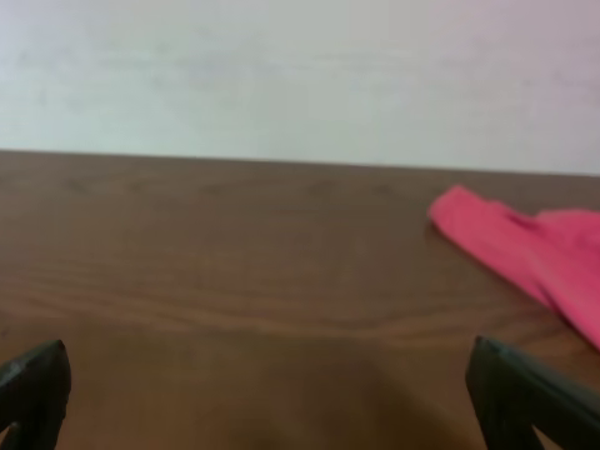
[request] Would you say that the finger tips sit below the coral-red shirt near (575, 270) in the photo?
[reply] yes
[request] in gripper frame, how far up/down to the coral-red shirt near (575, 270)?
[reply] down by 118mm
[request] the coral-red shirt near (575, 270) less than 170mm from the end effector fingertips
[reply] no
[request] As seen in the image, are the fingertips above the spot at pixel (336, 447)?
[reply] yes
